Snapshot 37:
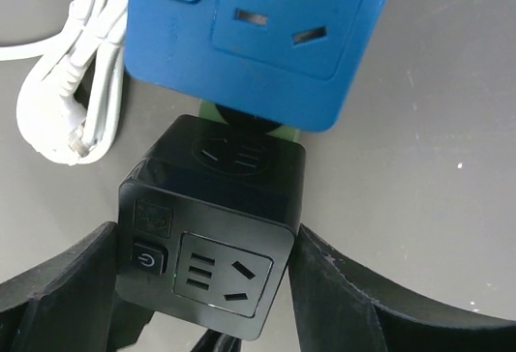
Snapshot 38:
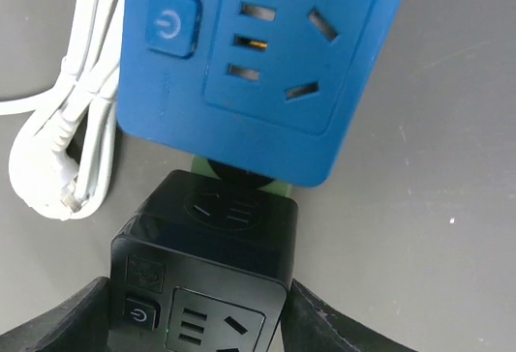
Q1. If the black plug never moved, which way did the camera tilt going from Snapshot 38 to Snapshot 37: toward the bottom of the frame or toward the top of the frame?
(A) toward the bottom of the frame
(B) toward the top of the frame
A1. (A)

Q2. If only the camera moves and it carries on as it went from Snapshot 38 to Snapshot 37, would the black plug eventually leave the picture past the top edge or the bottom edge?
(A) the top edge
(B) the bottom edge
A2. (A)

